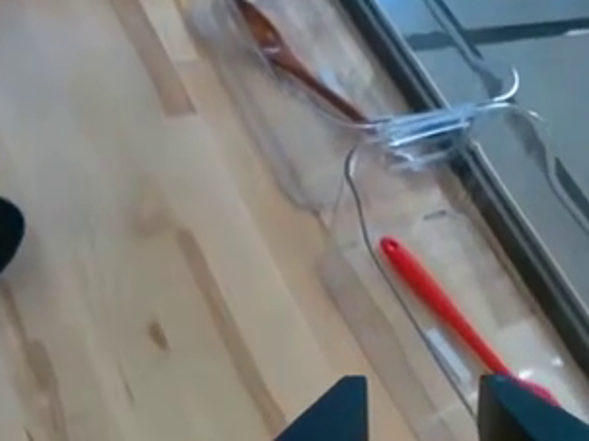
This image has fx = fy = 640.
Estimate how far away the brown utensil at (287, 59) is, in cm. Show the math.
Physical size: about 13.8 cm
Endpoints: (239, 11), (348, 119)
Size in the image = sqrt((348 - 239)^2 + (119 - 11)^2) = 153 px
Distance from the camera = focal length * physical size / size in the image = 640 * 13.8 / 153 = 57.7 cm
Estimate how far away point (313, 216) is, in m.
0.471
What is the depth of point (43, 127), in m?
0.431
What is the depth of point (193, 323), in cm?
39.9
